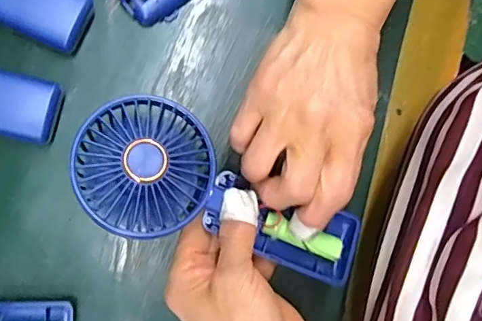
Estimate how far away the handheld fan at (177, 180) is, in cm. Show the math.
Opposite edges: (70, 157), (360, 224)
True size ≈ 18.7 cm
Size in pixels = √((360 - 70)² + (224 - 157)²) = 298 px
Focal length ≈ 470 px
Depth = focal length · true size / size in pixels = 470 · 18.7 / 298 = 29.5 cm
